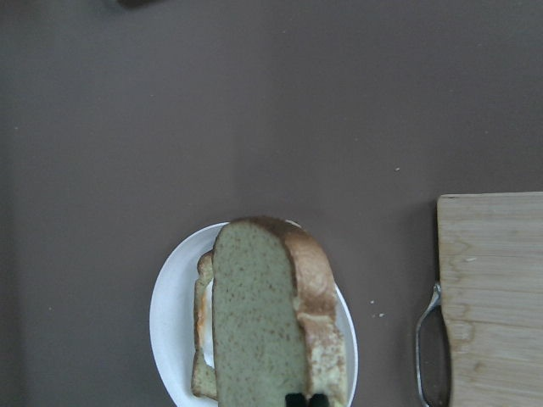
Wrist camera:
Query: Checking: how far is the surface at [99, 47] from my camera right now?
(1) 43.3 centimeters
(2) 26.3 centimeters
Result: (1)
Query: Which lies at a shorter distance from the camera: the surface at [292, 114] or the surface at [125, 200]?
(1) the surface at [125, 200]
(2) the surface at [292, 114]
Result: (2)
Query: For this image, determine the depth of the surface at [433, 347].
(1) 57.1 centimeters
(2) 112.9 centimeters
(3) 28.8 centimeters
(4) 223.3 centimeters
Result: (3)
